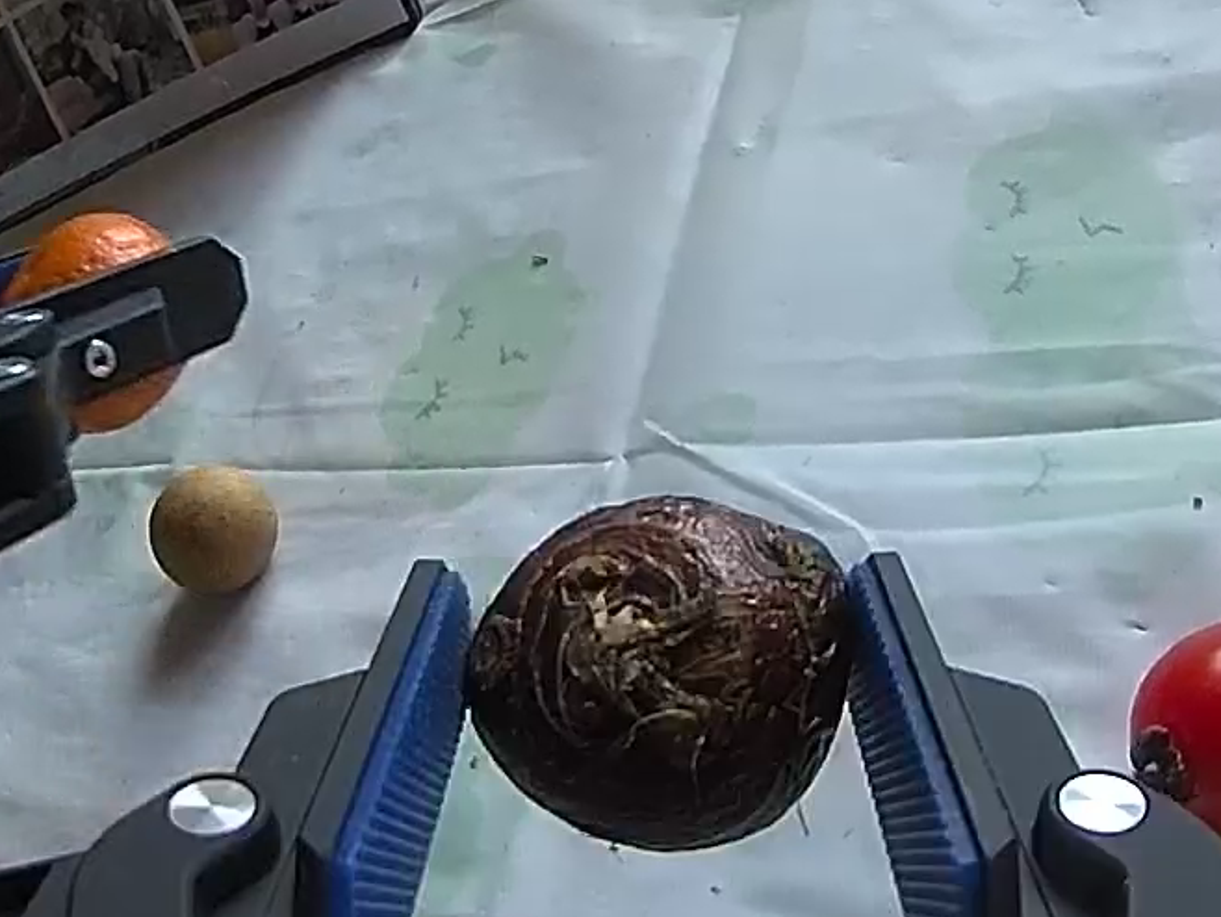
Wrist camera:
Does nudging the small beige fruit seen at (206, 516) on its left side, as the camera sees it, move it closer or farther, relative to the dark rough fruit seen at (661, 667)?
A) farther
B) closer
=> B
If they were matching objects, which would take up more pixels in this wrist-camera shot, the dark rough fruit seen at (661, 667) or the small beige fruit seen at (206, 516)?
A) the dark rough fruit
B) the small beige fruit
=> A
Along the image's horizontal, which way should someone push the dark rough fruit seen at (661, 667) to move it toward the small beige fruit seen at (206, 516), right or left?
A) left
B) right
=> A
